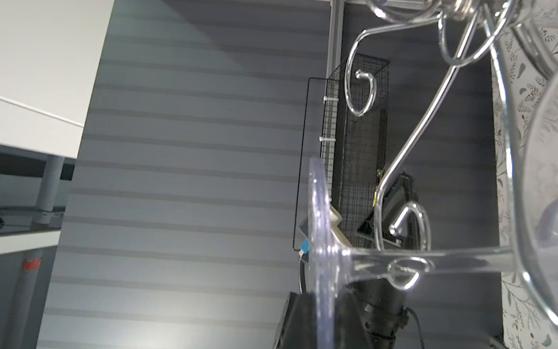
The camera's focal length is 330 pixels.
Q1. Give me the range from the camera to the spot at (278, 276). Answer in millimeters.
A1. ~752 mm

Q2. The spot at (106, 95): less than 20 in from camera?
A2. no

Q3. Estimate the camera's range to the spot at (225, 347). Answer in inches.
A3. ~29.7 in

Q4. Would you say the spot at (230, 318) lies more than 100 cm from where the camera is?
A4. no

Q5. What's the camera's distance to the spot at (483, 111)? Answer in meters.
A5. ~0.725 m

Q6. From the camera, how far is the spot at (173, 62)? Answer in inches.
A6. ~32.3 in

